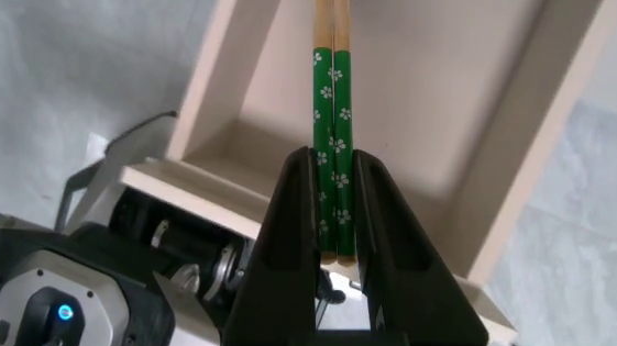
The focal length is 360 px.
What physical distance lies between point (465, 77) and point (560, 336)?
0.77m

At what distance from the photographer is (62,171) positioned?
1016 mm

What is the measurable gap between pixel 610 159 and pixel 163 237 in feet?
3.29

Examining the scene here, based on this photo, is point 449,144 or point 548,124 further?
point 449,144

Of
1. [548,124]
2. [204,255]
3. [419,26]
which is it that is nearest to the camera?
[548,124]

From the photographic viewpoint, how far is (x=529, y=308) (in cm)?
86.8

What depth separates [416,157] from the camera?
51.3cm

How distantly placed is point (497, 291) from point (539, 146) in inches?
25.71

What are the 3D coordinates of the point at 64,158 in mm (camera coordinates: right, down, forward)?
(-690, -40, 1006)

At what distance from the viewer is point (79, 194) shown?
76.6 centimetres

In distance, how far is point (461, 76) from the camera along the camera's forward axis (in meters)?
0.49

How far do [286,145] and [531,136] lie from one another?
0.30 m

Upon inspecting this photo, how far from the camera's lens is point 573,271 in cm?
84.0

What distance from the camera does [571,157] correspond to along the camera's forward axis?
0.81m

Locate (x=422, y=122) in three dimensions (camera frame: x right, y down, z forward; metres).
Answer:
(0.160, -0.071, 0.505)

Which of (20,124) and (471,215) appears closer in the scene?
(471,215)

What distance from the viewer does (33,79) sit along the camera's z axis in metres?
0.97

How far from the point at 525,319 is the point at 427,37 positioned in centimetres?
76.3

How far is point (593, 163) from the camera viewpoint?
0.81 meters

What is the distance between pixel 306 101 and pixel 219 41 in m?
0.17

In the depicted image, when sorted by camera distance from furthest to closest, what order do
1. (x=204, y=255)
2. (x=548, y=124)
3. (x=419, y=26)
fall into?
(x=204, y=255) → (x=419, y=26) → (x=548, y=124)

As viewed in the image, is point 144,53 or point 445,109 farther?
point 144,53

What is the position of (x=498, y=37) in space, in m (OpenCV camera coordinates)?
(0.251, -0.179, 0.473)
